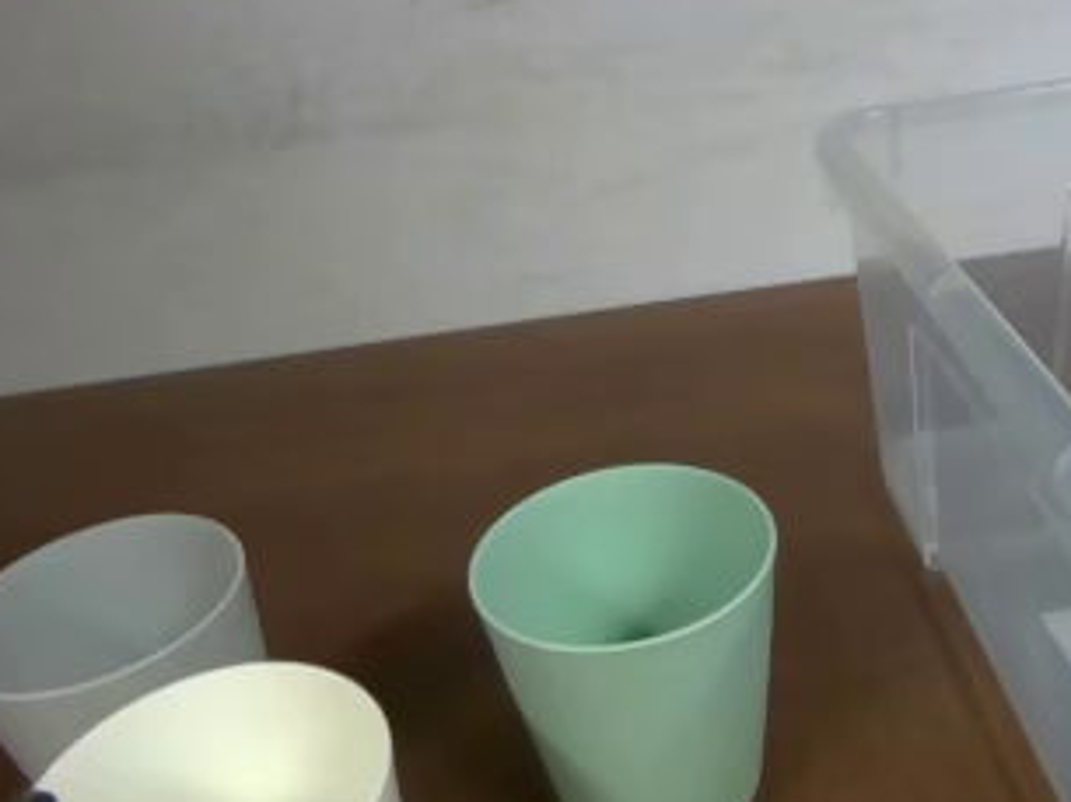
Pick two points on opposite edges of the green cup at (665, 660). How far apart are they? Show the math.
Real size ≈ 6.4 cm
Endpoints: (502, 660), (768, 660)
Apparent size = 768 − 502 = 266 px
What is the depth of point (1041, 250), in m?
0.419
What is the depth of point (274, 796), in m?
0.279
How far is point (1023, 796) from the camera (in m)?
0.309
